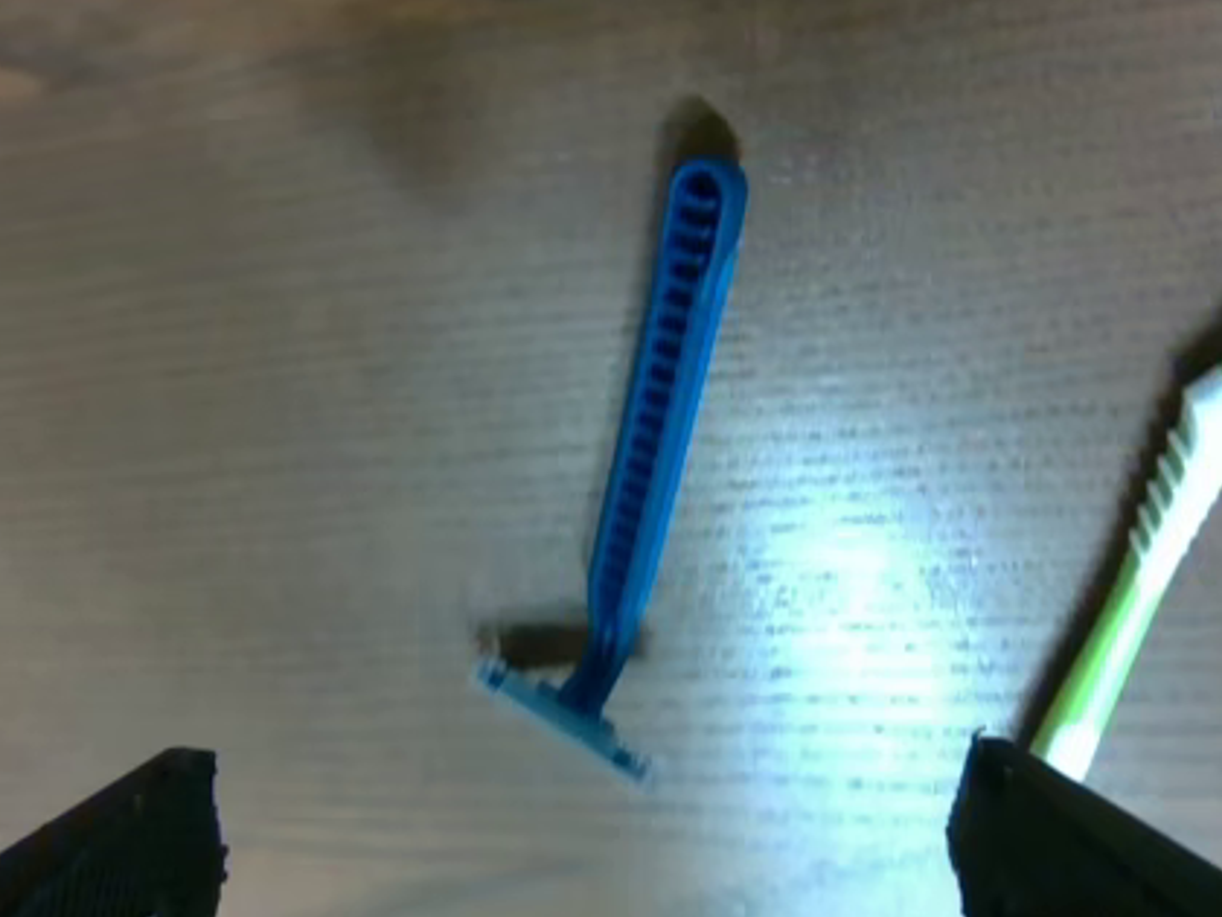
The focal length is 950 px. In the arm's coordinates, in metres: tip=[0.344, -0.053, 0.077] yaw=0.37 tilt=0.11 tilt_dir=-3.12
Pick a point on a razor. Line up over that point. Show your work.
Razor: pixel (653, 432)
Going straight down, the gripper lands at: (610, 467)
Offset right in the picture: about 0.007 m
Offset up in the picture: about 0.007 m
Picture right, in the arm's axes = (cos(yaw), sin(yaw)) = (cos(0.37), sin(0.37)) = (0.932, 0.362)
Picture up, in the arm's axes = (-sin(yaw), cos(yaw)) = (-0.362, 0.932)
Move = offset right * picture right + offset up * picture up = 0.007 * (0.932, 0.362) + 0.007 * (-0.362, 0.932) = (0.004, 0.009) m
Target = tip + move = (0.344, -0.053) + (0.004, 0.009) = (0.348, -0.044) m
Distance to move = sqrt(0.004^2 + 0.009^2) = 0.010 m
Lined up before moving (within 0.02 m)? 0.010 < 0.02, so yes
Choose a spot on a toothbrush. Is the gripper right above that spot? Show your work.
Toothbrush: pixel (1203, 473)
Going straight down, the gripper lands at: (610, 467)
Offset right in the picture: about 0.097 m
Offset up in the picture: about 0.005 m
Picture right, in the arm's axes = (cos(yaw), sin(yaw)) = (cos(0.37), sin(0.37)) = (0.932, 0.362)
Picture up, in the arm's axes = (-sin(yaw), cos(yaw)) = (-0.362, 0.932)
Move = offset right * picture right + offset up * picture up = 0.097 * (0.932, 0.362) + 0.005 * (-0.362, 0.932) = (0.089, 0.040) m
Target = tip + move = (0.344, -0.053) + (0.089, 0.040) = (0.433, -0.013) m
Distance to move = sqrt(0.089^2 + 0.040^2) = 0.098 m
Lined up (within 0.02 m)? 0.098 >= 0.02, so no
